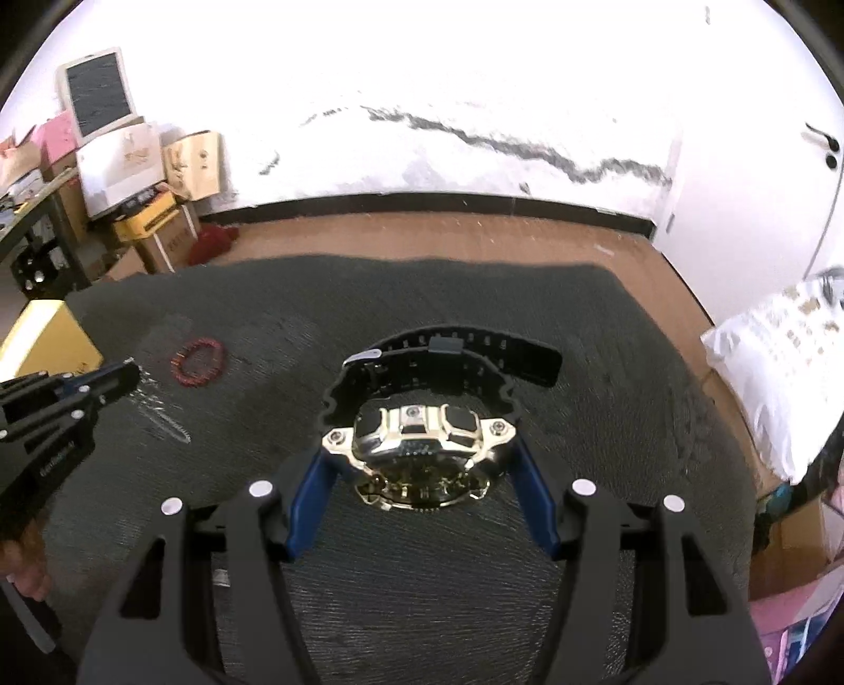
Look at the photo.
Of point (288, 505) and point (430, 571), point (430, 571) is lower.
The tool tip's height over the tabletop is 89 millimeters.
